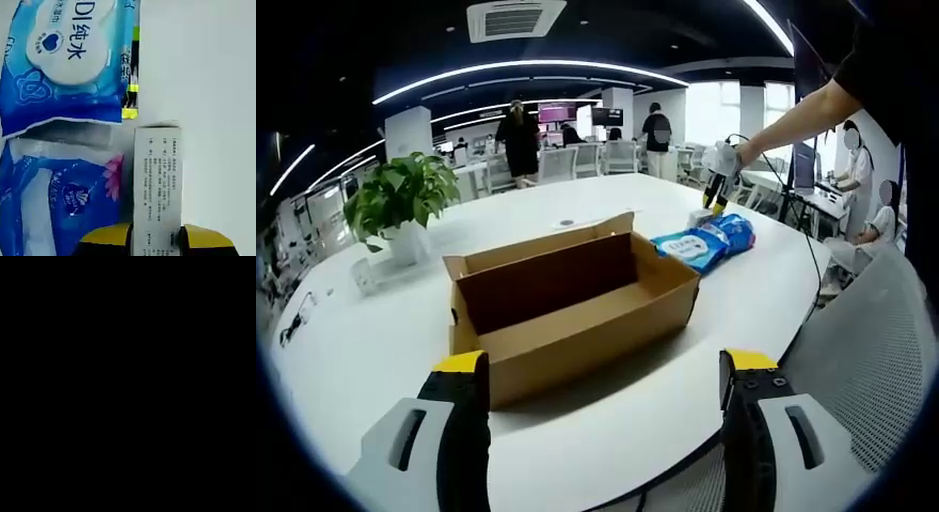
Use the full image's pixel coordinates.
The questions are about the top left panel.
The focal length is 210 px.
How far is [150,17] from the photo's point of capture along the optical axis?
19.8 centimetres

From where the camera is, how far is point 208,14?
0.205 m

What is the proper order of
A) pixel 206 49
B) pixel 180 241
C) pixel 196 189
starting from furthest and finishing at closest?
pixel 206 49, pixel 196 189, pixel 180 241

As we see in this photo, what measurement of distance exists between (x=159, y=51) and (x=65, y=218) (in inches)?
6.55

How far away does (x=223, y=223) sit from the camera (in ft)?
0.570

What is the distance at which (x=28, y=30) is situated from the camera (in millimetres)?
155

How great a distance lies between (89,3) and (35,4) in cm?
5.6

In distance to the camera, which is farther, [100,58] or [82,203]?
[100,58]

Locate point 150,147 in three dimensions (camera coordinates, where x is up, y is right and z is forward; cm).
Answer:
(-1.2, 1.3, 12.1)

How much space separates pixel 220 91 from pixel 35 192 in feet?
0.604

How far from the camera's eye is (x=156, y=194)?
11.5cm

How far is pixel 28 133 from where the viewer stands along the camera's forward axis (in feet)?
0.558

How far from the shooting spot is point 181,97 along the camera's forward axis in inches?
7.39

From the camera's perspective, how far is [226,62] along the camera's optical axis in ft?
0.648

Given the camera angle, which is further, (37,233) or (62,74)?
(62,74)

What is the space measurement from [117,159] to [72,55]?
8.6 centimetres

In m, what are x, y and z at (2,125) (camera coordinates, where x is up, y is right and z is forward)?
(0.002, -0.098, 0.142)
